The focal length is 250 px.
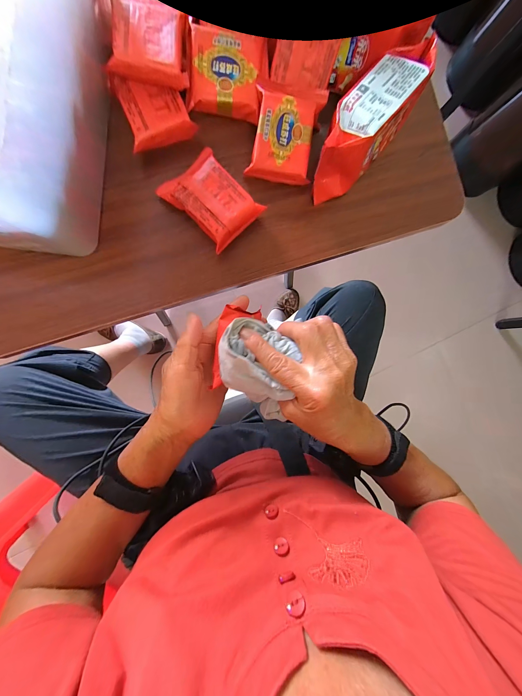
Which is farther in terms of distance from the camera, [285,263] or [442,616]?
[285,263]

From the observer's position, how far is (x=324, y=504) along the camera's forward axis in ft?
0.745

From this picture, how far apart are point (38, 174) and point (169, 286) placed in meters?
0.123

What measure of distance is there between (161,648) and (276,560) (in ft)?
0.299

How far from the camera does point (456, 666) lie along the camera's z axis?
5.19 inches

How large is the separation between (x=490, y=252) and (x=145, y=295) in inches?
47.06

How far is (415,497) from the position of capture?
0.922ft

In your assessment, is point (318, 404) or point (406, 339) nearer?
point (318, 404)

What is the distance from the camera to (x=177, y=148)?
0.259 m

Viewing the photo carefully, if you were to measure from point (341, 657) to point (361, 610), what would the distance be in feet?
0.083

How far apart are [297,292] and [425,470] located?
62.5 centimetres

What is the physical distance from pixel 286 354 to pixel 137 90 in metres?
0.289

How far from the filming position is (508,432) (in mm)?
983

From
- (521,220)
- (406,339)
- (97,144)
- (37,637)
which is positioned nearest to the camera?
(37,637)

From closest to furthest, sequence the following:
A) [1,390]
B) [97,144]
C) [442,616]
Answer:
[442,616], [97,144], [1,390]

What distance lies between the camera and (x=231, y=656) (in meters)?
0.142

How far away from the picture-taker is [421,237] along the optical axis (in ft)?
3.516

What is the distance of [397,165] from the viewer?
29.6cm

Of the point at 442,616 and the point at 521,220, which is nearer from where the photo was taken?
the point at 442,616

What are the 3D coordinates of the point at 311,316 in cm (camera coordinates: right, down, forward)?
(10.1, -6.4, 49.2)

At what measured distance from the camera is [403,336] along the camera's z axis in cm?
125.0

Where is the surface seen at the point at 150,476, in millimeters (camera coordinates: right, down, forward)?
(-105, 122, 234)

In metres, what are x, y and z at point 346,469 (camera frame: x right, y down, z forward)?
(0.102, 0.146, 0.296)
